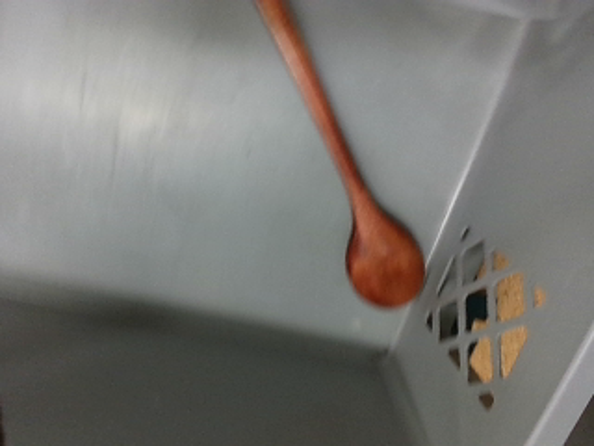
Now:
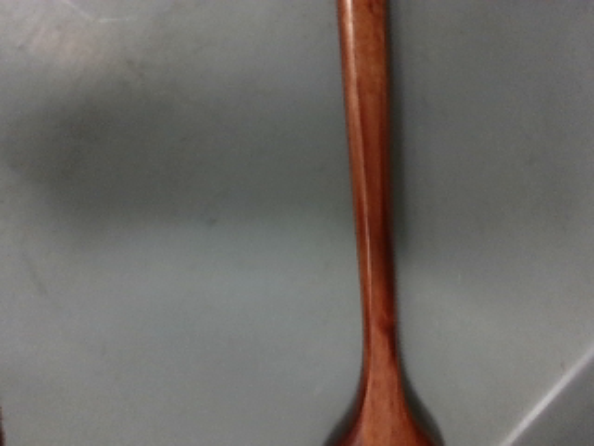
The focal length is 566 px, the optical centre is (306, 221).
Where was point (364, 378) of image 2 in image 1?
[352, 201]
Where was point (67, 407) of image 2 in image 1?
[210, 267]
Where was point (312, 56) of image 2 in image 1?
[269, 49]
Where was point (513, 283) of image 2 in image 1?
[412, 128]
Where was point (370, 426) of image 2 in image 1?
[363, 225]
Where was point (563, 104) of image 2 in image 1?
[402, 27]
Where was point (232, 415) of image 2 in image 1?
[293, 246]
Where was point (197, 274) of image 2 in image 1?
[251, 177]
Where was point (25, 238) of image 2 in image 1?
[164, 186]
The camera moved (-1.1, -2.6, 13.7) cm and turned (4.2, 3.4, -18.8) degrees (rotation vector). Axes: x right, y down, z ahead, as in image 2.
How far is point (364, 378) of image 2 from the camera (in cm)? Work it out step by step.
Match in image 1: (352, 201)
Lens distortion: small
Without the rotation = (352, 201) rotated by (-4.2, -3.4, 18.8) degrees = (316, 252)
Disparity in y = 252 - 378 = -126 px
Pixels from centre = 252 - 221 = 31 px
Depth = (focal length · move down - pixels from centre · move ahead) / disparity = (566 · (-2.6) - 31 · 13.7) / (-126) = (-1471.6 - 424.7) / (-126) = -1896.3 / (-126) = 15.0 cm
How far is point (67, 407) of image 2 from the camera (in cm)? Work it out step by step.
Match in image 1: (210, 267)
Lens distortion: small
Without the rotation = (210, 267) rotated by (-4.2, -3.4, 18.8) degrees = (158, 269)
Disparity in y = 269 - 407 = -138 px
Pixels from centre = 269 - 221 = 48 px
Depth = (focal length · move down - pixels from centre · move ahead) / disparity = (566 · (-2.6) - 48 · 13.7) / (-138) = (-1471.6 - 657.6) / (-138) = -2129.2 / (-138) = 15.4 cm
